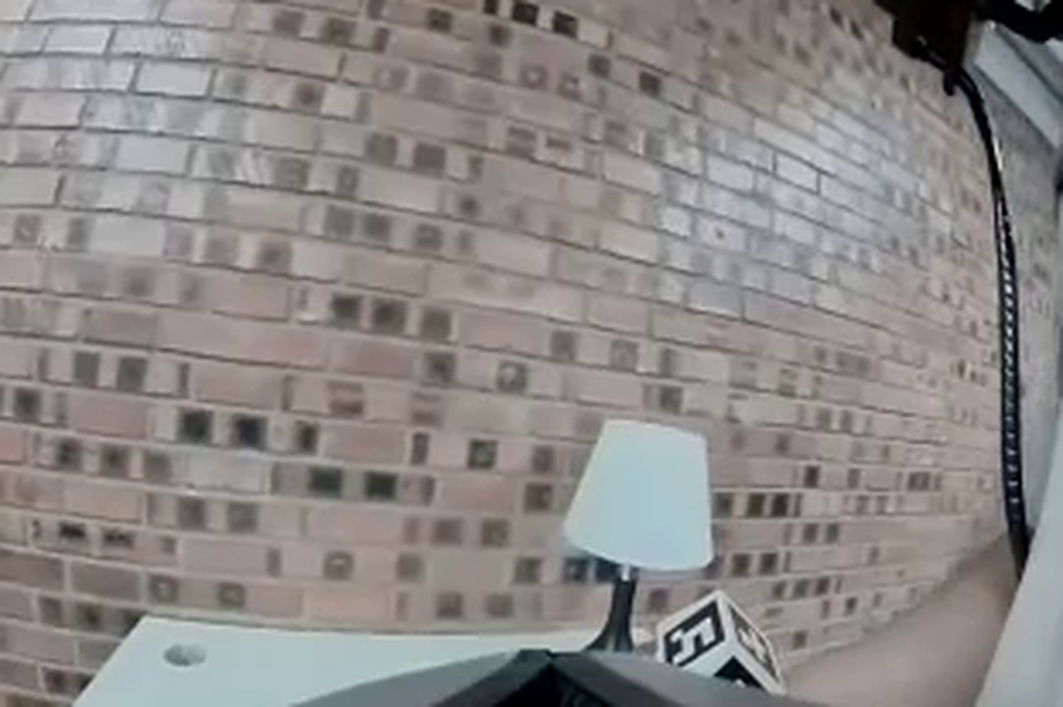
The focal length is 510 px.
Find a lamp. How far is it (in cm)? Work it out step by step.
Location: (640, 493)
Edges: (565, 536), (712, 536)
Apparent size = 712 - 565 = 147 px
Real size ~ 20.6 cm
Distance = focal length * real size / apparent size = 510 * 20.6 / 147 = 71.5 cm
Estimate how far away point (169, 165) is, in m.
0.589
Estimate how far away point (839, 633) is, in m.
1.052
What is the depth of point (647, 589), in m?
0.869
